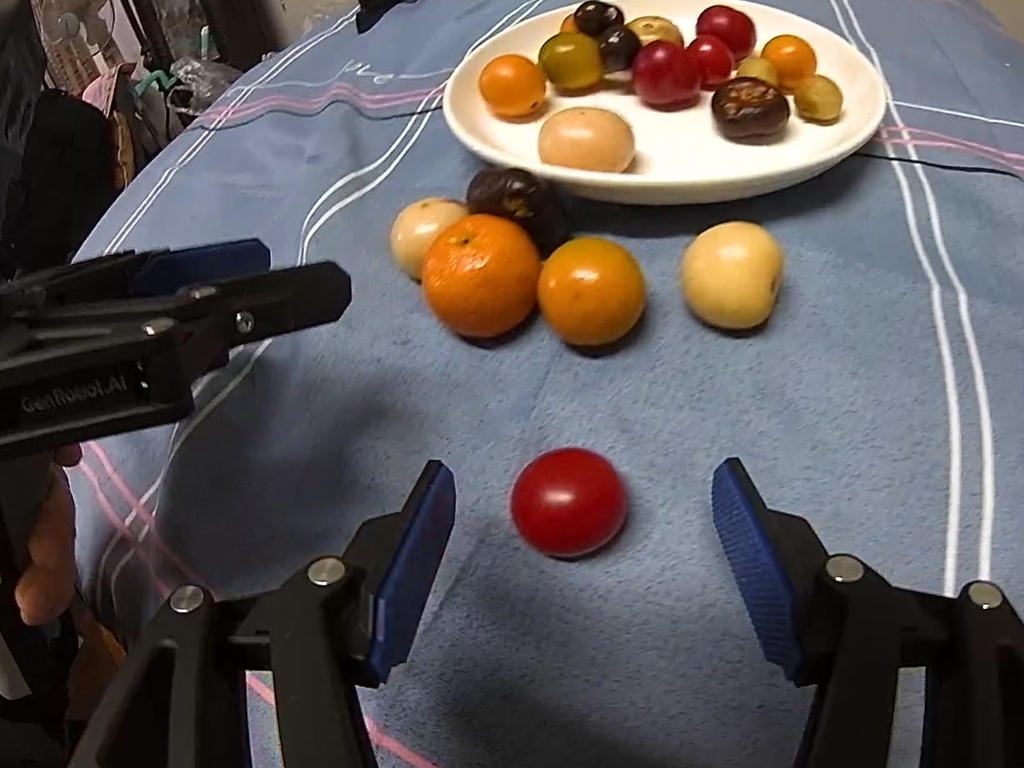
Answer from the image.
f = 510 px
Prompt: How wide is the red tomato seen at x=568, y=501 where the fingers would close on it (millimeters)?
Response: 32 mm

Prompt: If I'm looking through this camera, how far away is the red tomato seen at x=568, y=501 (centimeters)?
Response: 13.0 cm

